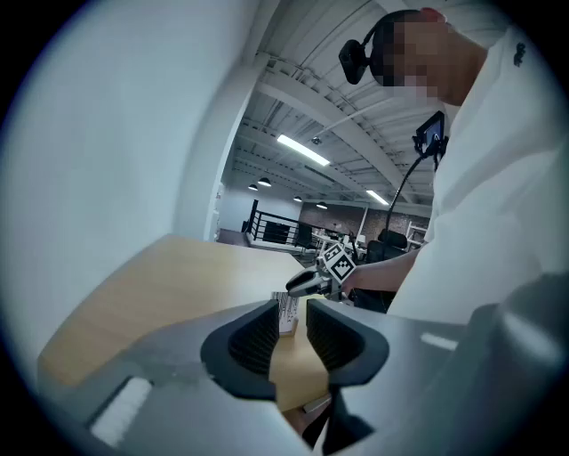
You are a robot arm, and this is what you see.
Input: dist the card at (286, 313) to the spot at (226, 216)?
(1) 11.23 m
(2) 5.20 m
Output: 2
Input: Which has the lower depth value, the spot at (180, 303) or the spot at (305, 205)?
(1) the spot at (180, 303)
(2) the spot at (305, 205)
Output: 1
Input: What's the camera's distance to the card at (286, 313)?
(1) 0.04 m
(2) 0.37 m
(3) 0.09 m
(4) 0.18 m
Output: 2
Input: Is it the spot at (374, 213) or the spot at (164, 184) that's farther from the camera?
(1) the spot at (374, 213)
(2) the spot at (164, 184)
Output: 1
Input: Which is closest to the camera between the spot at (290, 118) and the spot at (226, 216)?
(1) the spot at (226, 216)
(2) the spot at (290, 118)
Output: 2
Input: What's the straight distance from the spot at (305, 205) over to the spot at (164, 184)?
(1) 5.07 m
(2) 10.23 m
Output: 1
